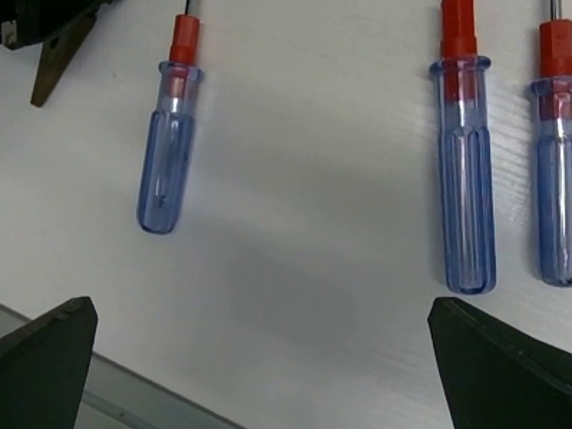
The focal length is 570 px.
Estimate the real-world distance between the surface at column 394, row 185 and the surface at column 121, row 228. about 14.0 centimeters
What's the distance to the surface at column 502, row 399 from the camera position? about 10.5 centimeters
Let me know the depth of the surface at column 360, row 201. about 25.3 centimeters
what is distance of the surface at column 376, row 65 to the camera about 24.7 centimeters
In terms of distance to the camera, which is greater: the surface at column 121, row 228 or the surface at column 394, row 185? the surface at column 121, row 228
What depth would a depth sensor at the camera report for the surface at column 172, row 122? about 26.2 centimeters
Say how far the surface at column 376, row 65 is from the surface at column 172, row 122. about 9.6 centimeters
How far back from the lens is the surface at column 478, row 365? about 11.7 centimeters
